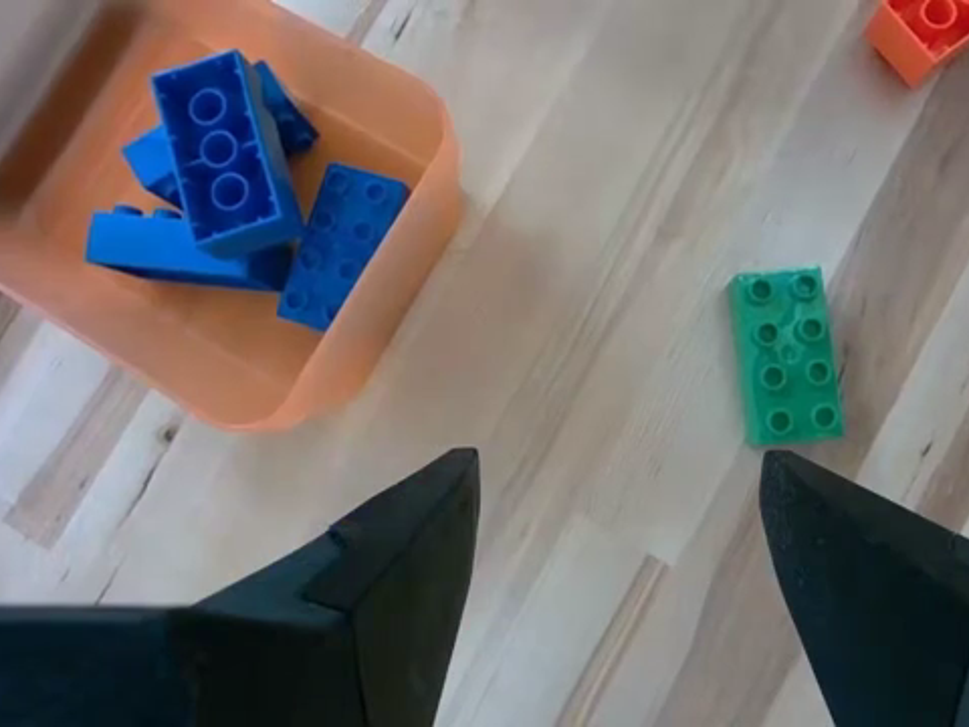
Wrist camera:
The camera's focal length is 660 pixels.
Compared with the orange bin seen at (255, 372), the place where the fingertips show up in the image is lower.
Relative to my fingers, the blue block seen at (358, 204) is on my left.
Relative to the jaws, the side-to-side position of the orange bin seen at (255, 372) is 0.14 m to the left.
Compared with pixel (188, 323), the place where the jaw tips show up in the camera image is lower.
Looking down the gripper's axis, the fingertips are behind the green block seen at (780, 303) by 0.14 m.
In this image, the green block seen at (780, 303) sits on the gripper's right.
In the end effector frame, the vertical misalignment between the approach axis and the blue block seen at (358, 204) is 0.03 m up.
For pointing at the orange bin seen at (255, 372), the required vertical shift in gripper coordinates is down.
